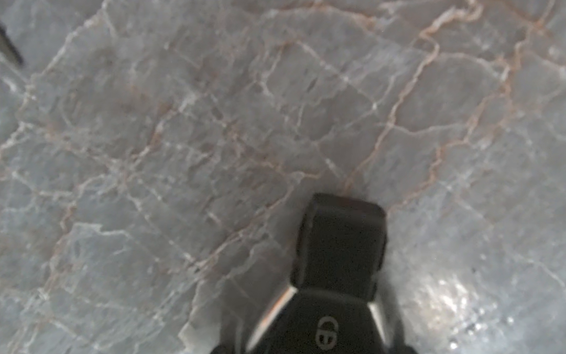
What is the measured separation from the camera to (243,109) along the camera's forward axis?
8.1cm

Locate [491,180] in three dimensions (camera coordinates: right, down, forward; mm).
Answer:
(50, 1, 80)

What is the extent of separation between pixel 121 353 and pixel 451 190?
9.3 cm

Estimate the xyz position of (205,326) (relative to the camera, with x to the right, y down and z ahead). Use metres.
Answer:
(-0.019, 0.036, 0.095)

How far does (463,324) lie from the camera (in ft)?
0.294

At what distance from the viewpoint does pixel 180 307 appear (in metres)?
0.094

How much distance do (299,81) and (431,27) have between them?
3.1 cm

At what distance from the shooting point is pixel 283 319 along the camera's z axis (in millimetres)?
82

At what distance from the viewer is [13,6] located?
7.9 centimetres

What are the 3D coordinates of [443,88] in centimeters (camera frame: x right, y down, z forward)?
(3.6, -1.9, 7.6)

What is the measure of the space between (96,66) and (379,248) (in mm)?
73

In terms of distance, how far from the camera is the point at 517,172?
0.258ft

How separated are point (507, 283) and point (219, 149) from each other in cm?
7.8

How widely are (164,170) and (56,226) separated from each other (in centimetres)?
3.0

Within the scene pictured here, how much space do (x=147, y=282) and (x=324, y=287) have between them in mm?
45

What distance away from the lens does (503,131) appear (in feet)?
0.251

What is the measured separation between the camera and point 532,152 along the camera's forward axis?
0.253ft

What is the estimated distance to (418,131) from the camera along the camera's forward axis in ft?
0.257
